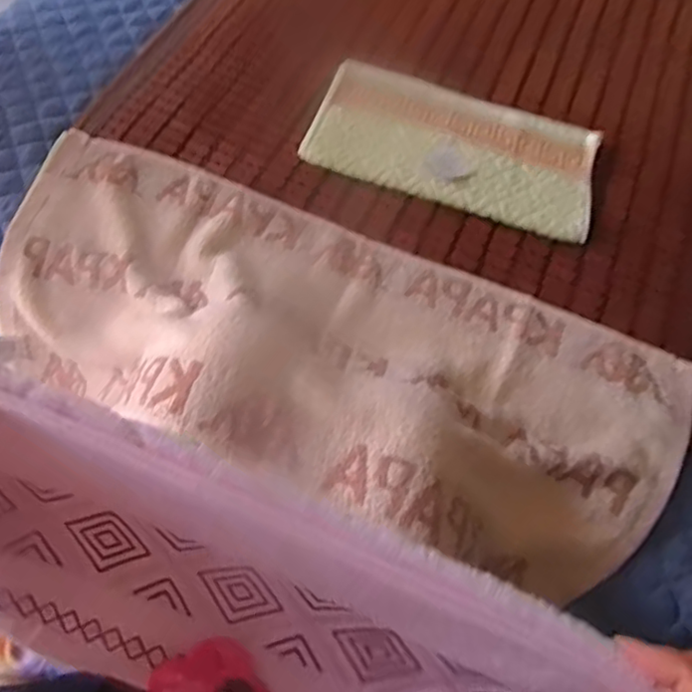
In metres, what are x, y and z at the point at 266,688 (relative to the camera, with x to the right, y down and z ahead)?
(-0.042, 0.172, 0.323)

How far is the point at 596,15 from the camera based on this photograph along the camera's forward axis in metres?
0.869

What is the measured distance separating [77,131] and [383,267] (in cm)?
35.9

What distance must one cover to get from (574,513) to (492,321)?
18.2 centimetres

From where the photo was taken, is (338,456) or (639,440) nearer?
(338,456)

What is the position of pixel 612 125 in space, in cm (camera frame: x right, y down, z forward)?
(30.9, -26.1, 77.3)

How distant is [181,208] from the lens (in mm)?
627

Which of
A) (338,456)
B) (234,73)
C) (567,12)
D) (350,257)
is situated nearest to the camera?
(338,456)

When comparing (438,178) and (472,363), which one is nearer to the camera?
(472,363)

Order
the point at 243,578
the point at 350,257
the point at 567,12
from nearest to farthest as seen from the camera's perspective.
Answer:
the point at 243,578, the point at 350,257, the point at 567,12

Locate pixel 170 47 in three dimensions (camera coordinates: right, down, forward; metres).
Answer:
(-0.215, -0.366, 0.733)

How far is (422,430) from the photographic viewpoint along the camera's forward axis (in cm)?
48.8

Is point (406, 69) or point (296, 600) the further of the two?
point (406, 69)

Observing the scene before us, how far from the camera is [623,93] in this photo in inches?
31.48

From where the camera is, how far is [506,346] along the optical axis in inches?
24.27

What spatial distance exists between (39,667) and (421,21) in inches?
32.41

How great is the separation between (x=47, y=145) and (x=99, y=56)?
6.11 inches

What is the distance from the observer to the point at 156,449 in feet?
0.864

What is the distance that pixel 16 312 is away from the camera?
583 mm

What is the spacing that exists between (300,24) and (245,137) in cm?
20.1

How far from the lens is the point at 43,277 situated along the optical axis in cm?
58.3

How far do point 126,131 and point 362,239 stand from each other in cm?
29.0

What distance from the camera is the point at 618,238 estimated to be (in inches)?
27.60
